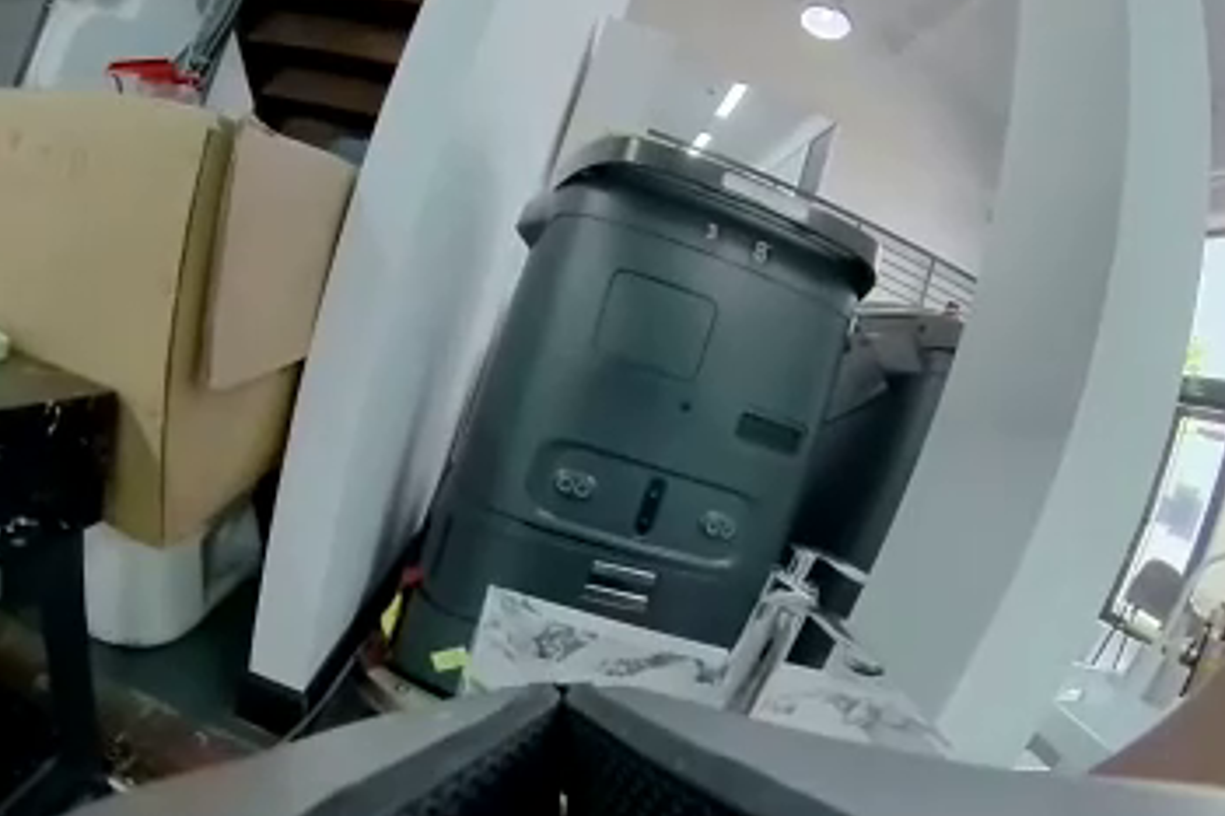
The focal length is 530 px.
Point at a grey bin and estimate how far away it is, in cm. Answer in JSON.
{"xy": [684, 404], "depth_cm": 73.9}
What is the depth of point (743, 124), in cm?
464.0
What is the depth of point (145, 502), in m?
0.50
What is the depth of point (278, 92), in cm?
200.8
